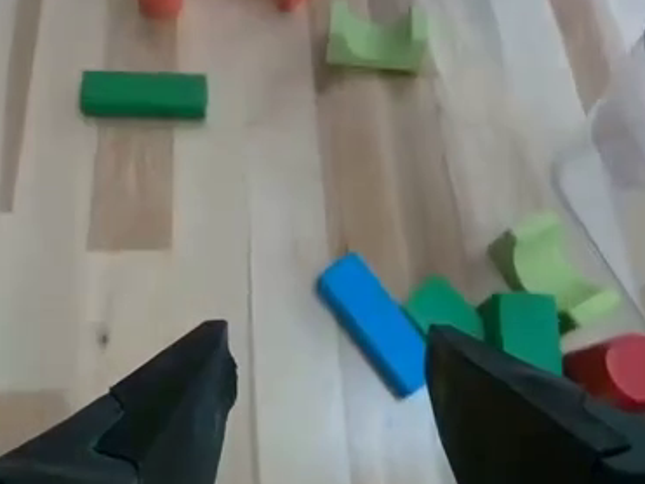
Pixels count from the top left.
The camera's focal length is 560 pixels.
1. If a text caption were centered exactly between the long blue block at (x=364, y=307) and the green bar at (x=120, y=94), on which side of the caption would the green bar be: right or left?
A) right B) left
B
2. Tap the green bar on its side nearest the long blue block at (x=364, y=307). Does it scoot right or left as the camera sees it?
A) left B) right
A
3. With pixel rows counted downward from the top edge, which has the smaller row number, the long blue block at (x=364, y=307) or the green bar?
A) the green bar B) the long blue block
A
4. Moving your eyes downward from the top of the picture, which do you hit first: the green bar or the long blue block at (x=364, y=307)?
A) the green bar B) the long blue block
A
